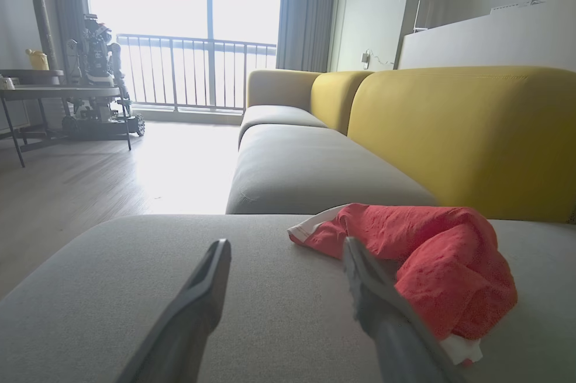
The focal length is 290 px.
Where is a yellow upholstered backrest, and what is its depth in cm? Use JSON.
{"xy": [493, 132], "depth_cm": 64.6}
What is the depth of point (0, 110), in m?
1.810
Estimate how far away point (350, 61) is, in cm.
240.6
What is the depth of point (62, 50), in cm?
253.5
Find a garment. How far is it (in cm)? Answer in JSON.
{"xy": [455, 279], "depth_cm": 20.4}
